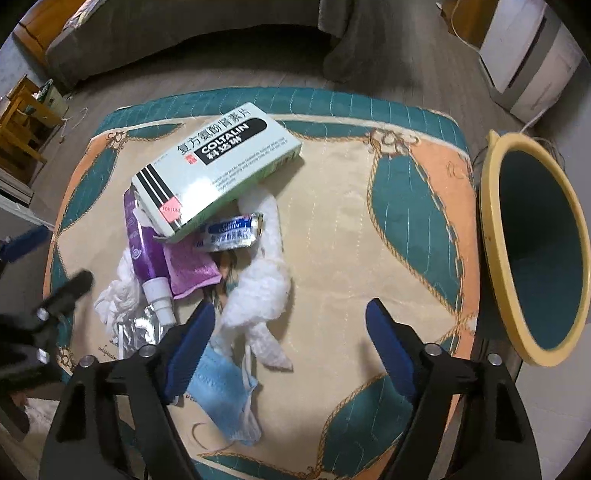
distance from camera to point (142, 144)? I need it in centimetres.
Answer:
I'd say 21.8 centimeters.
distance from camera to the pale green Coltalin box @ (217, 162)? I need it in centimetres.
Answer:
I'd say 16.1 centimeters.
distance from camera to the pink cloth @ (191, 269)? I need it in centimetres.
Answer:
I'd say 16.4 centimeters.
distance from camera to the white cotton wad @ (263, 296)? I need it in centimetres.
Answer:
I'd say 14.0 centimeters.
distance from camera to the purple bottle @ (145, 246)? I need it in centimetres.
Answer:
I'd say 15.8 centimeters.
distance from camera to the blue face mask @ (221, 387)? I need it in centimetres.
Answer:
I'd say 12.6 centimeters.
